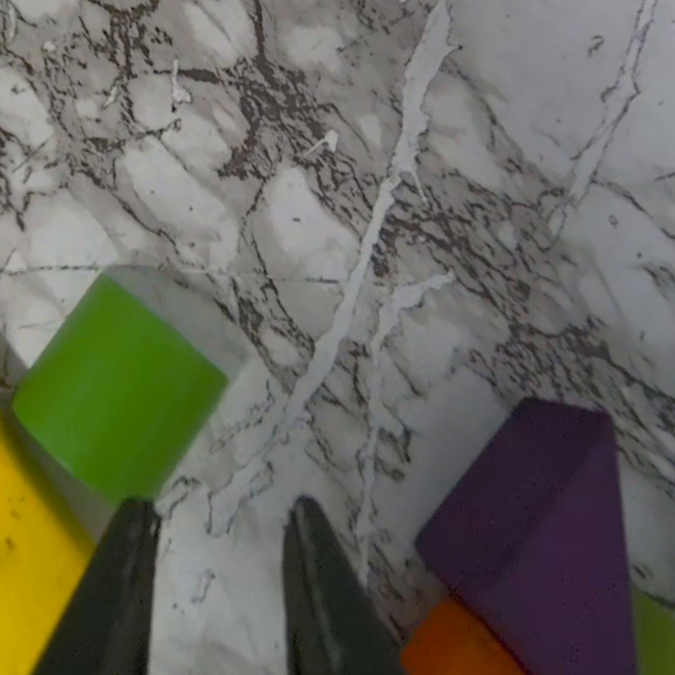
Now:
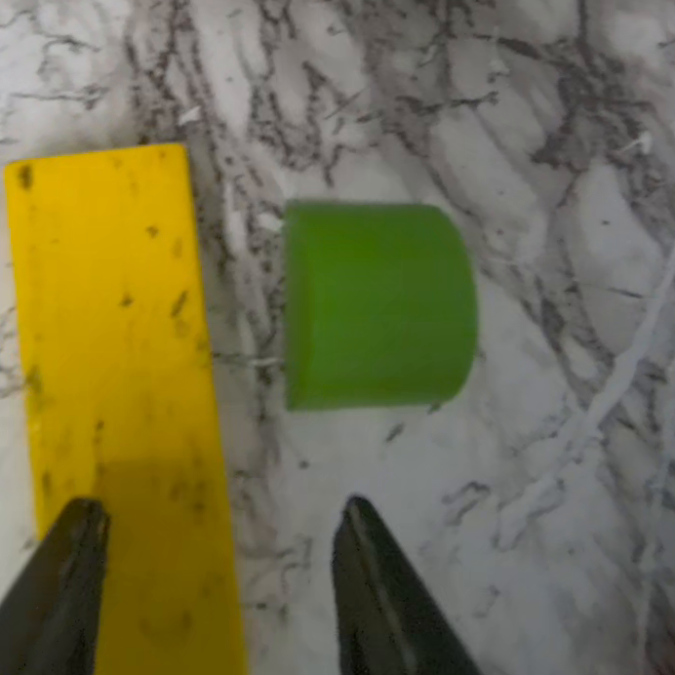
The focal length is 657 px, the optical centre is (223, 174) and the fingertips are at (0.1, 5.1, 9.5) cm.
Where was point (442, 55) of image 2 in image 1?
[124, 94]
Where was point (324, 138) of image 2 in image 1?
[14, 187]
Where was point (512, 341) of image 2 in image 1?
[212, 343]
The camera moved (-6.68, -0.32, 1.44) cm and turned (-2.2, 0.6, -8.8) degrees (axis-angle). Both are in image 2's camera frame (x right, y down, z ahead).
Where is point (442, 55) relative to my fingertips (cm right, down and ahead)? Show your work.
In image 1: (124, 94)
Lens distortion: small
With the camera's turn undone = (124, 94) rotated by (2.2, -0.6, 8.8) degrees = (132, 53)
Parallax in x = 132 - 442 = -310 px
Pixels from centre = 132 - 223 = -91 px
Depth = (focal length · move right - pixels from centre · move ahead) / parallax = (657 · (-6.68) - (-91) · 1.44) / (-310) = (-4388.76 - (-131.04)) / (-310) = -4257.72 / (-310) = 13.7 cm
Right of the camera ≈ 4.6 cm
Down from the camera ≈ -2.3 cm
From the fingertips = (right, down, depth) - fingertips = (4.6, -2.3, 13.7) - (0.1, 5.1, 9.5) = (4.5, -7.4, 4.2) cm
Would the fingertips close on that exact spot? no
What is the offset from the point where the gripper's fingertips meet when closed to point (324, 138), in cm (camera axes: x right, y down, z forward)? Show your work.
In image 1: (14, 187)
Lens distortion: small
With the camera's turn undone = (14, 187) rotated by (2.2, -0.6, 8.8) degrees = (9, 129)
Parallax in x = 9 - 324 = -315 px
Pixels from centre = 9 - 223 = -214 px
Depth = (focal length · move right - pixels from centre · move ahead) / parallax = (657 · (-6.68) - (-214) · 1.44) / (-315) = (-4388.76 - (-308.16)) / (-315) = -4080.6 / (-315) = 13.0 cm
Right of the camera = (x - centre x) · depth / focal length = (324 - 223) · 13.0 / 657 = 2.0 cm
Down from the camera = (y - centre y) · depth / focal length = (138 - 174) · 13.0 / 657 = -0.7 cm
From the fingertips = (right, down, depth) - fingertips = (2.0, -0.7, 13.0) - (0.1, 5.1, 9.5) = (1.9, -5.8, 3.5) cm
Would the fingertips close on that exact spot? no
